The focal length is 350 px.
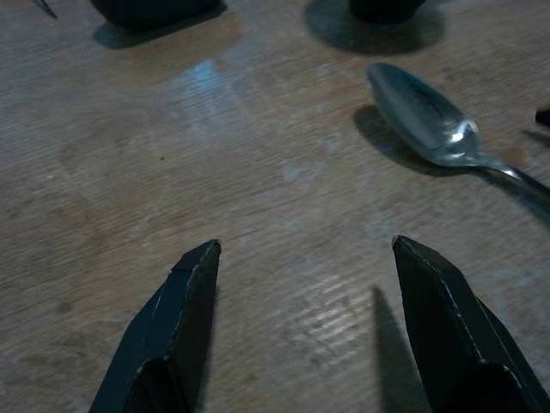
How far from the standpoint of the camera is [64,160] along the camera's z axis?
6.71 inches

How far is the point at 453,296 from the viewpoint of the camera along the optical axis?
76 mm

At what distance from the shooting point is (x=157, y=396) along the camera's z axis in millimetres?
67

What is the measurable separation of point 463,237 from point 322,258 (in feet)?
0.181

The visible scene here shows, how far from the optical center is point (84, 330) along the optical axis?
121 mm

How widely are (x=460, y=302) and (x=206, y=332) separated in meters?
0.060

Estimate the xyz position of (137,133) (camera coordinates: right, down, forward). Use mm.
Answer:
(-72, -37, 181)

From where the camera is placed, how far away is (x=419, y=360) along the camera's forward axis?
0.087 metres

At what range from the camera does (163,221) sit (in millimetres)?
147

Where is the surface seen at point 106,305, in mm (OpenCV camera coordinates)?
(-61, 35, 126)

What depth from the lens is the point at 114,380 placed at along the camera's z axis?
0.061m

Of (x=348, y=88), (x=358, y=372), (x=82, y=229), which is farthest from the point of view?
(x=348, y=88)

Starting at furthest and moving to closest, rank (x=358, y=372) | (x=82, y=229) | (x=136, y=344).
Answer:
(x=82, y=229) > (x=358, y=372) > (x=136, y=344)

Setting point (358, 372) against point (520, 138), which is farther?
point (520, 138)

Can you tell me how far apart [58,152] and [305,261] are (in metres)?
0.134

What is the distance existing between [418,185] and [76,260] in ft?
0.466

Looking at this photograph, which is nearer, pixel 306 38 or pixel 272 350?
pixel 272 350

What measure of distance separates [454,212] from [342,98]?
0.276ft

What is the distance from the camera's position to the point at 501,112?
17.5 cm

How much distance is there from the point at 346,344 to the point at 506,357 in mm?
57

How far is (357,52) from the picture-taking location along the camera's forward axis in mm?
212

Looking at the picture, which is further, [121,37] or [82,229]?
[121,37]

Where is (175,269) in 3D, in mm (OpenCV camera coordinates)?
(-25, 16, 87)
